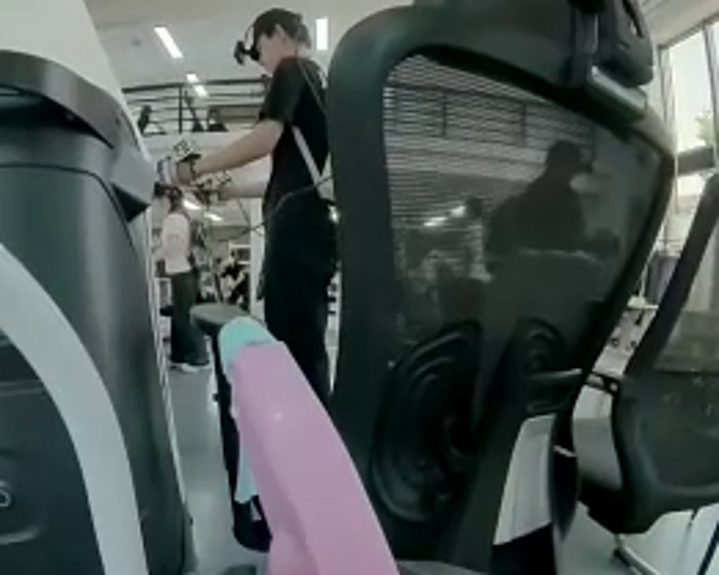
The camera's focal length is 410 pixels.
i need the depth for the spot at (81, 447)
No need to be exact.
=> 0.10 meters
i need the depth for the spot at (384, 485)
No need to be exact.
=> 0.45 meters
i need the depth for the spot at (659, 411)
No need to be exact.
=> 0.62 meters
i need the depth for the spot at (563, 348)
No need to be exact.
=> 0.56 meters
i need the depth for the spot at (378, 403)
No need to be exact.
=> 0.41 meters
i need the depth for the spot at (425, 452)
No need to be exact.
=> 0.47 meters
